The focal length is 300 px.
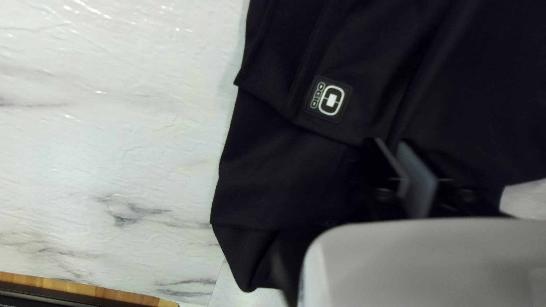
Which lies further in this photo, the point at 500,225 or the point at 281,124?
the point at 281,124

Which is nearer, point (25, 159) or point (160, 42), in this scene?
point (160, 42)

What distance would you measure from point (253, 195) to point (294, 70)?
2.98 inches

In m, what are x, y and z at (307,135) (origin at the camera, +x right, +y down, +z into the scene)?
(0.025, -0.012, 0.173)

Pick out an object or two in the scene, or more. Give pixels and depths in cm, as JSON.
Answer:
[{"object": "shirt", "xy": [273, 165], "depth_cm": 17.8}]

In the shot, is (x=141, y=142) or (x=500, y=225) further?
(x=141, y=142)

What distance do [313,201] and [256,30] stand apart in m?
0.098

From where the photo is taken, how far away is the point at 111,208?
20.7 centimetres

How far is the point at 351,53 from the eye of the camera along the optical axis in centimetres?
16.2

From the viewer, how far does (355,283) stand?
0.067 metres

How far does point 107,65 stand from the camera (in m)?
0.172

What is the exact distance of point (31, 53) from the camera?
166 mm

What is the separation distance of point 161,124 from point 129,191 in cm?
5.4

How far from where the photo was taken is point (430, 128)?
0.172 m

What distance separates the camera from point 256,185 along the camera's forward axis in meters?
0.179

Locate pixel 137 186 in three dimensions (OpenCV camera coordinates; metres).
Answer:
(-0.085, 0.021, 0.202)

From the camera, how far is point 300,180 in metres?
0.172

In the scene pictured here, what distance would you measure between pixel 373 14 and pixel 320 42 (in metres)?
0.030
